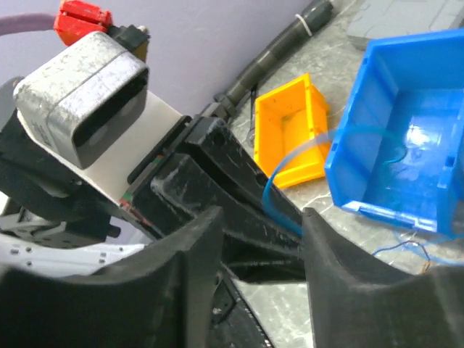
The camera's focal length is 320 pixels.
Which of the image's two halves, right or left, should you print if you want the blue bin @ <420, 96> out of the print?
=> Left
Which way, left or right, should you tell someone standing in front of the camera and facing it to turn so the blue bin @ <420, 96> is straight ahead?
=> Left
